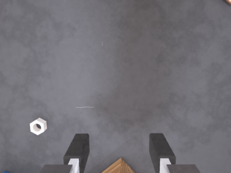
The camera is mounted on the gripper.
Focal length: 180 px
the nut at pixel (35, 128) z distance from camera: 220 mm
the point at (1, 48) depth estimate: 209 mm
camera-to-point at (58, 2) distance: 197 mm
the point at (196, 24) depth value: 193 mm
